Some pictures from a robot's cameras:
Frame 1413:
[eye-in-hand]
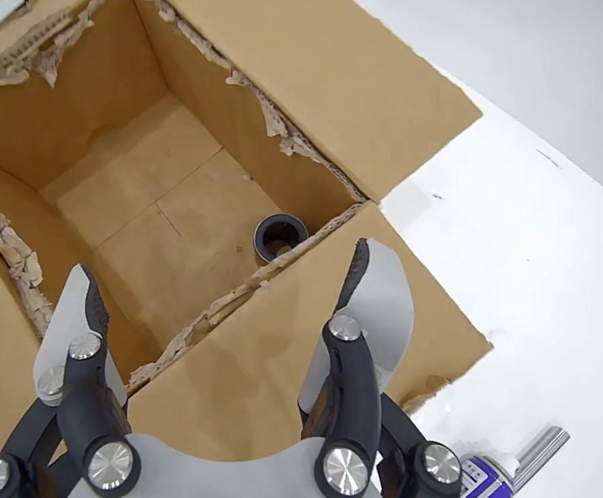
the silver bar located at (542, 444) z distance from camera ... 0.35 m.
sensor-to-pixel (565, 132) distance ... 1.21 m.
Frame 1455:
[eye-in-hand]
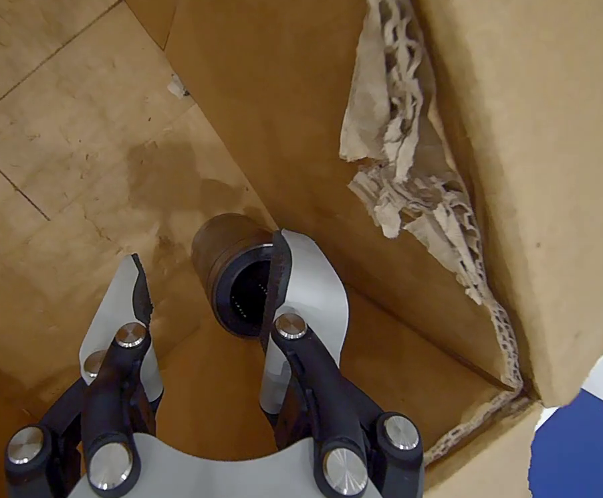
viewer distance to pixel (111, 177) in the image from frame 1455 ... 0.17 m.
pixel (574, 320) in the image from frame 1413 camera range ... 0.39 m.
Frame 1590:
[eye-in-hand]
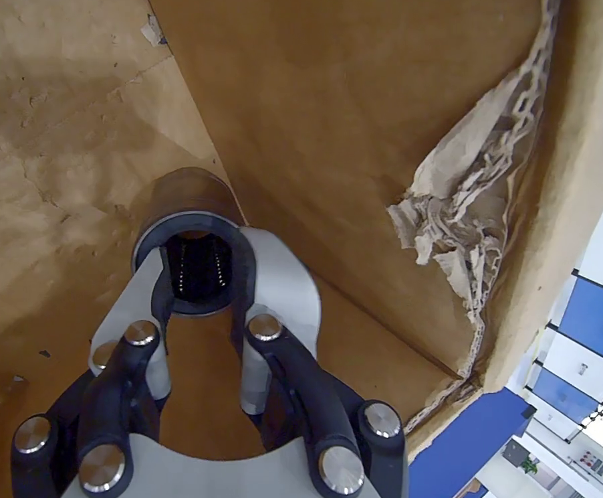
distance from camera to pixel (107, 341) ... 0.07 m.
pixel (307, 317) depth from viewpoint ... 0.09 m.
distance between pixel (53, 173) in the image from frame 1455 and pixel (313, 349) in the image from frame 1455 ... 0.18 m.
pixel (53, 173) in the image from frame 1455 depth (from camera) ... 0.16 m.
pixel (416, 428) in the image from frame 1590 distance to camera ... 0.13 m.
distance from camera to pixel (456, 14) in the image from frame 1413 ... 1.31 m.
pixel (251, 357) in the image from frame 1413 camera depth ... 0.20 m.
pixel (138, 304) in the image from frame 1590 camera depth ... 0.08 m.
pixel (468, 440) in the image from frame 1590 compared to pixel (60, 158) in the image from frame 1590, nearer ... Pixel (60, 158) in the image from frame 1590.
